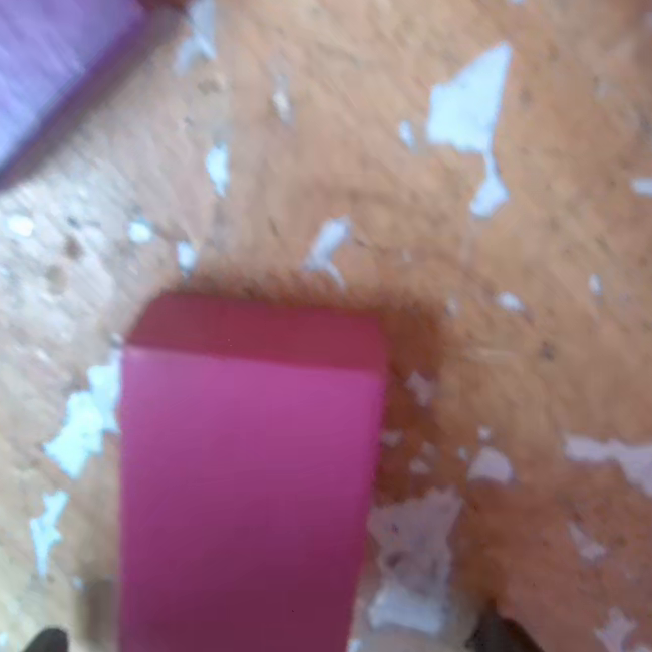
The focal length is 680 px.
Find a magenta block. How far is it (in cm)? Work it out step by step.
Position in the image: (254, 386)
Edges: (121, 535), (361, 563)
Apparent span = √((361 - 121)² + (563 - 535)²) = 242 px
Actual span ≈ 2.8 cm
Distance from the camera = focal length × actual span / apparent span = 680 × 2.8 / 242 = 7.9 cm
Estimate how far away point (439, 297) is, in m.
0.084
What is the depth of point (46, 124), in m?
0.066
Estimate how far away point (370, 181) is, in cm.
8.0
